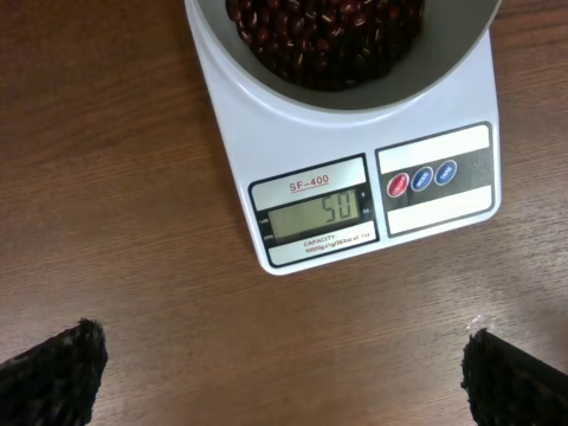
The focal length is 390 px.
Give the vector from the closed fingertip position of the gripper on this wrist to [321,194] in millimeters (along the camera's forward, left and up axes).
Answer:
(125, -20, 44)

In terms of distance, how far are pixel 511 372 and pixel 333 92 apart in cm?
13.4

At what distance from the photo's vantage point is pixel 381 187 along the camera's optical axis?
0.222 meters

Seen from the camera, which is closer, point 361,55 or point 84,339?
point 84,339

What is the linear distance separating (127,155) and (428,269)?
0.205 m

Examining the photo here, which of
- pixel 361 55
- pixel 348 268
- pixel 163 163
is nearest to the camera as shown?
pixel 361 55

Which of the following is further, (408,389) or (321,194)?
(408,389)

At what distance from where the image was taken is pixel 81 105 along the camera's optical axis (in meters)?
0.221

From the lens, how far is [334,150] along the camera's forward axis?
0.212 metres

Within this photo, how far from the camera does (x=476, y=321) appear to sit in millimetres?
268

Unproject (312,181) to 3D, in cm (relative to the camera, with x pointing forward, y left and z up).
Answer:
(21.7, -1.6, 1.8)

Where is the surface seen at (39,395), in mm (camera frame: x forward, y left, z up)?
(77, 48, -36)

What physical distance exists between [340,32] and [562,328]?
26.3 centimetres

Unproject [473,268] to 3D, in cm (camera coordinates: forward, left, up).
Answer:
(25.8, -13.0, -3.7)

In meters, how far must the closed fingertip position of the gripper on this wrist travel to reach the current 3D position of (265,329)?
0.172

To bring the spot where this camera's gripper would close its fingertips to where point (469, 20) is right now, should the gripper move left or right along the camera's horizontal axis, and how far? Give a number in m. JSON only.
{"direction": "right", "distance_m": 0.072}

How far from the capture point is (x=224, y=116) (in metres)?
0.204

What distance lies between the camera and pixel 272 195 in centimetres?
21.8

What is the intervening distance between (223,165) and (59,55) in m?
0.108

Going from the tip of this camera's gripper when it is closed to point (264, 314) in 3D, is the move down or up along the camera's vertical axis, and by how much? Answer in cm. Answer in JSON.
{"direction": "down", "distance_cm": 3.4}

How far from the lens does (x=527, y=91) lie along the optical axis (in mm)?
233

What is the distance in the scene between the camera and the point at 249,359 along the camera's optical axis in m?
0.265

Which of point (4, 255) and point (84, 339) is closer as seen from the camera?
point (84, 339)

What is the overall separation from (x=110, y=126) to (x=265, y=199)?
0.100m

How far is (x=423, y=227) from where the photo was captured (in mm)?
233

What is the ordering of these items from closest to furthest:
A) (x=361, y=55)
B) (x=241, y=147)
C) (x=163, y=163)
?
1. (x=361, y=55)
2. (x=241, y=147)
3. (x=163, y=163)

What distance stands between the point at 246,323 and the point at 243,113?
0.138 m
